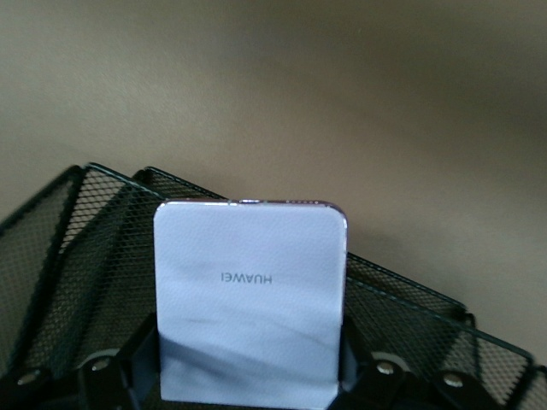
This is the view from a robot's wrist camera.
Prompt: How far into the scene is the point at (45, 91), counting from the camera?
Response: 8.4 inches

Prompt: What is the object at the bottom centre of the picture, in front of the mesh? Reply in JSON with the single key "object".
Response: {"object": "phone"}

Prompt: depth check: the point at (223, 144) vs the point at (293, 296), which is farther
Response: the point at (223, 144)

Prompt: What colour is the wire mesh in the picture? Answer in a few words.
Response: Black

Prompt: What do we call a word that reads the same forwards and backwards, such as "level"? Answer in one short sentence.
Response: It is called a palindrome.

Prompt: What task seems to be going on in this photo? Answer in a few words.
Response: Moving a phone at a mesh holder

